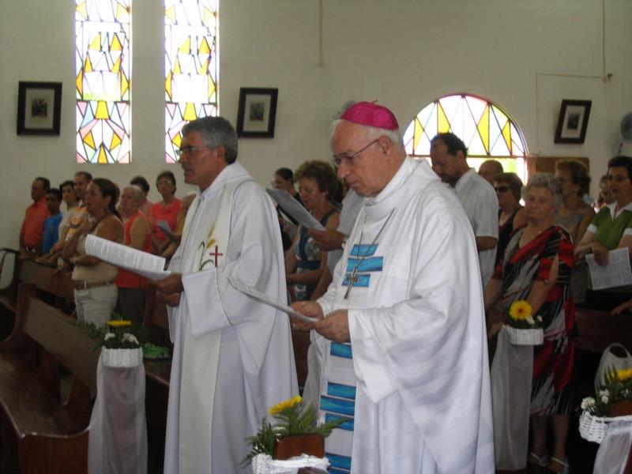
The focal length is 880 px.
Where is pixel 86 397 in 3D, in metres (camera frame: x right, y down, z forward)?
(-1.41, 0.99, 5.42)

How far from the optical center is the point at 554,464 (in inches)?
203

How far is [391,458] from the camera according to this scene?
2.80m

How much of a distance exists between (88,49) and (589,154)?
25.4 feet

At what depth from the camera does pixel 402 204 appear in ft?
9.68

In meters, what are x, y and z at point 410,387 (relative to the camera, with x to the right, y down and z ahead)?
(0.29, 0.47, 2.75)

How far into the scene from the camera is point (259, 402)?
3.99 m

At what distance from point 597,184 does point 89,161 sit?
7.80 m

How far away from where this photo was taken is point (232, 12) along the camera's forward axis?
1241cm

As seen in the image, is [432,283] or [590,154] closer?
[432,283]

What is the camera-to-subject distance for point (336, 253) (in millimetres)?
5539

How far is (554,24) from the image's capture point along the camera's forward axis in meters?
13.8

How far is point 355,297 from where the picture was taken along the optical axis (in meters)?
3.00

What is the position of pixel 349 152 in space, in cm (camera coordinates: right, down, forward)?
(11, -28, 294)

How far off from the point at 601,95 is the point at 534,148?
4.88 feet

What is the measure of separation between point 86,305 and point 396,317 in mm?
4915

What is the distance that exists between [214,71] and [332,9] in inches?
77.0

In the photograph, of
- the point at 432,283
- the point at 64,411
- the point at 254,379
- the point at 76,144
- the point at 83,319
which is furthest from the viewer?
the point at 76,144

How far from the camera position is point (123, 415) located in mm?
4660

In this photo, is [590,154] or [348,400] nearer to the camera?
[348,400]

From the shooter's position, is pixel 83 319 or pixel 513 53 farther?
pixel 513 53

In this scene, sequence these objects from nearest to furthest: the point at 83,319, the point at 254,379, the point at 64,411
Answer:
1. the point at 254,379
2. the point at 64,411
3. the point at 83,319

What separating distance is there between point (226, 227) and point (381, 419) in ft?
5.08
